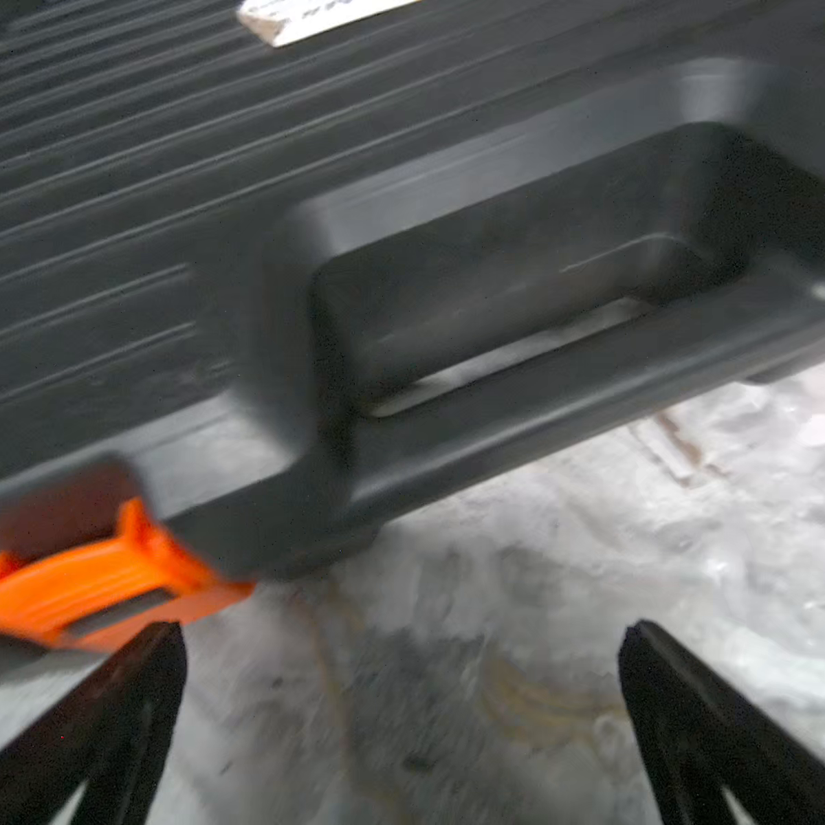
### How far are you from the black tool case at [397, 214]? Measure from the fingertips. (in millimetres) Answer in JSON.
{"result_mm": 89}

